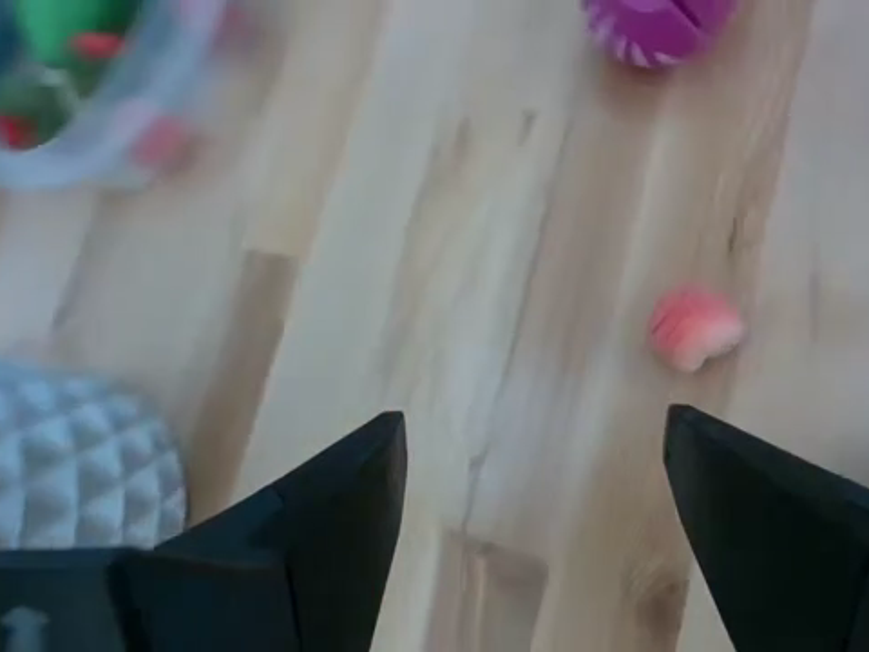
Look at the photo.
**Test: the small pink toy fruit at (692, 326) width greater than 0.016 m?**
yes

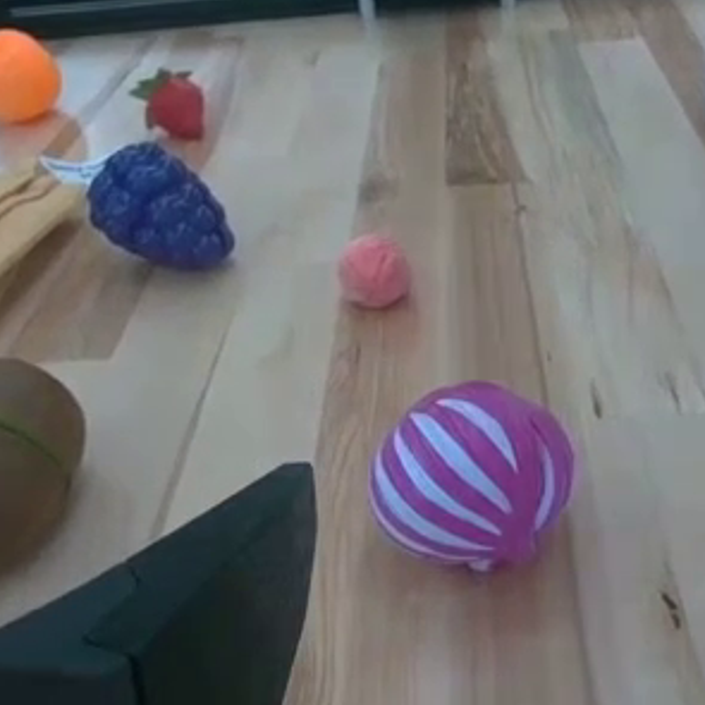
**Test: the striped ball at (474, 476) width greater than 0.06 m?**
no

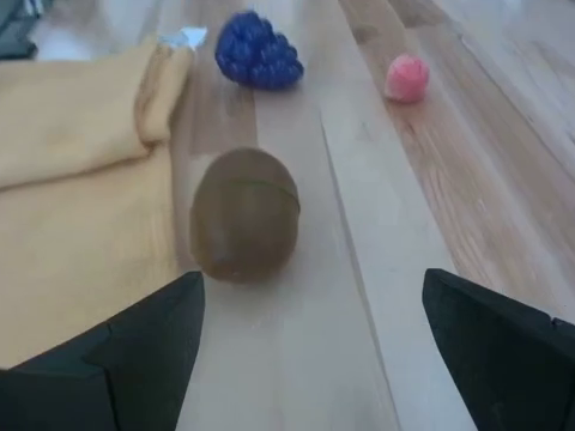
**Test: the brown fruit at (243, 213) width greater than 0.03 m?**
yes

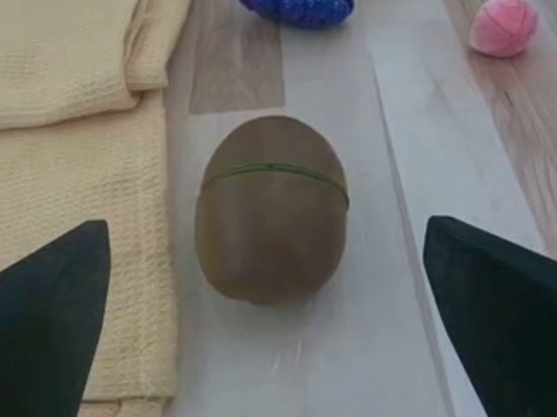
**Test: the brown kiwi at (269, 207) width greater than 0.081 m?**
no

